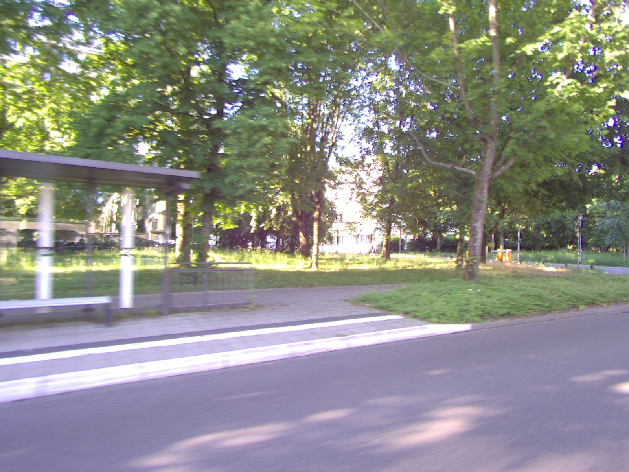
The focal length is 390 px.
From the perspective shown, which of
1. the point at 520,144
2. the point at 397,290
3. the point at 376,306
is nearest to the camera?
the point at 376,306

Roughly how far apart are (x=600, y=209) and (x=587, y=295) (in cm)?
4101

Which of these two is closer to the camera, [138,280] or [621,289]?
[138,280]

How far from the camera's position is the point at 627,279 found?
43.2 feet

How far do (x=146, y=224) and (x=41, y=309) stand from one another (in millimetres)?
33180

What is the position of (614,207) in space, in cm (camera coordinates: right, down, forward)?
(2728, -253, 3702)

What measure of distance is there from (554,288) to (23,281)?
14394 mm

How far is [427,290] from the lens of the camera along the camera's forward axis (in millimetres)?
9209

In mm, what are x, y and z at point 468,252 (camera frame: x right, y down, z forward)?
(4071, 419, 10557)

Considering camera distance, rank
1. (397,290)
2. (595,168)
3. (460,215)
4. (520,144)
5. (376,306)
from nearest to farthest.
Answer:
(376,306)
(397,290)
(520,144)
(460,215)
(595,168)

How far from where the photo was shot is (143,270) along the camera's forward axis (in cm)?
1405

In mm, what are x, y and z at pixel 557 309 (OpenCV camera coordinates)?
(5748, 1670, 9518)

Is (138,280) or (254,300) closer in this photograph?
(254,300)

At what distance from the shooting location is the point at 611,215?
117ft

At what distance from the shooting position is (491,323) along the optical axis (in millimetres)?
8088

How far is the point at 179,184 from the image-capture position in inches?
240

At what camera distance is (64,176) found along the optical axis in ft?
20.1

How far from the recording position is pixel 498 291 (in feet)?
30.2

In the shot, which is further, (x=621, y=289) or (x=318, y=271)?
(x=318, y=271)

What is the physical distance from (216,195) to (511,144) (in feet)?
26.2

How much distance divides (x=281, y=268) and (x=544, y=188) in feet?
52.9

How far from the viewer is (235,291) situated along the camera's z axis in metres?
9.92

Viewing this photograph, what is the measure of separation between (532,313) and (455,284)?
1.69 meters
